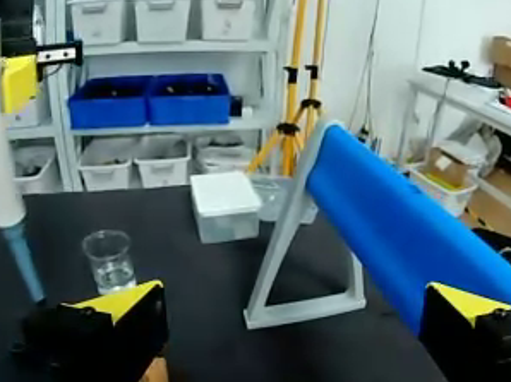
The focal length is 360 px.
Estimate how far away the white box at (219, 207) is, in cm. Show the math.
Physical span ≈ 10.6 cm
Endpoints: (194, 210), (259, 203)
Span in pixels = √((259 - 194)² + (210 - 203)²) = 65 px
Depth = focal length · physical span / span in pixels = 360 · 10.6 / 65 = 58.7 cm
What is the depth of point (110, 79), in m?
2.010
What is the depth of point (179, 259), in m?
0.534
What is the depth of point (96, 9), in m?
1.375
